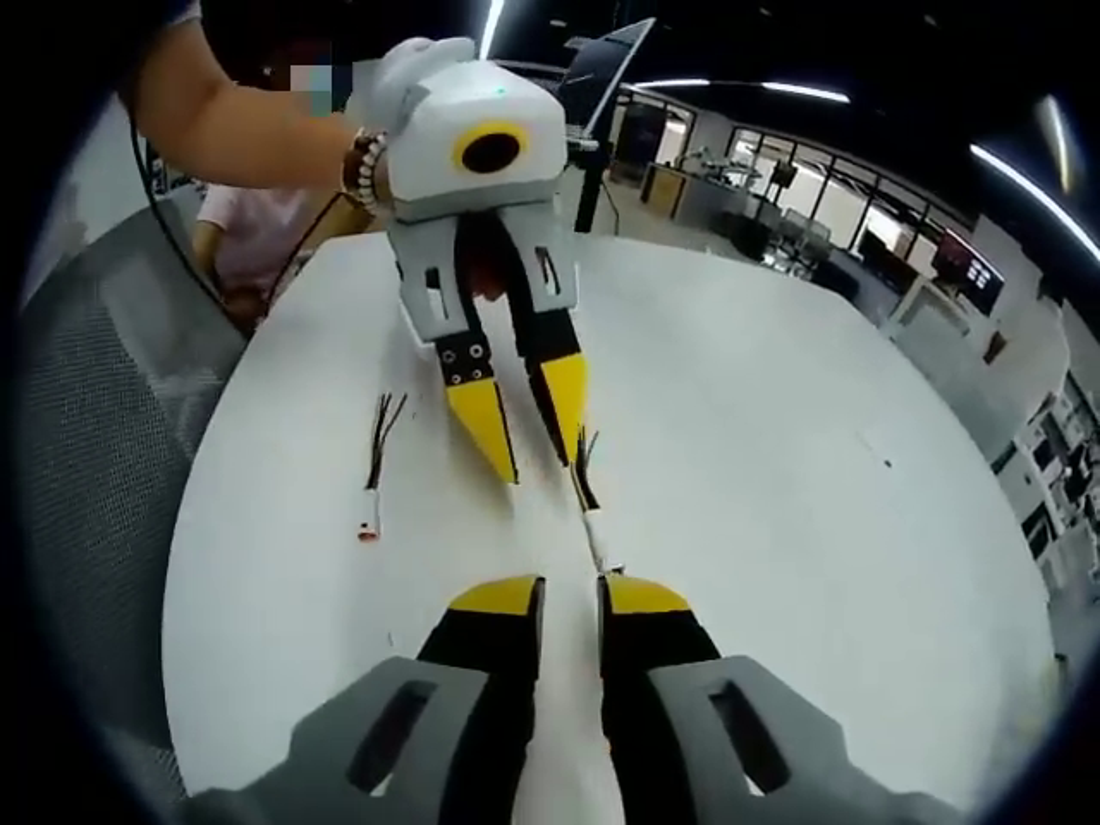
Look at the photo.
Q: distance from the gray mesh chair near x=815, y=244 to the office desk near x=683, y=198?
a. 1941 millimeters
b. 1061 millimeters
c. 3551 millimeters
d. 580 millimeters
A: a.
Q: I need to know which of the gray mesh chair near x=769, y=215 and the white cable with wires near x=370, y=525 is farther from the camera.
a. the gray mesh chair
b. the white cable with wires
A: a.
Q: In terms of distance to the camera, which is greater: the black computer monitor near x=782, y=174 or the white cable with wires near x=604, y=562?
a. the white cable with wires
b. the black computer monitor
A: b.
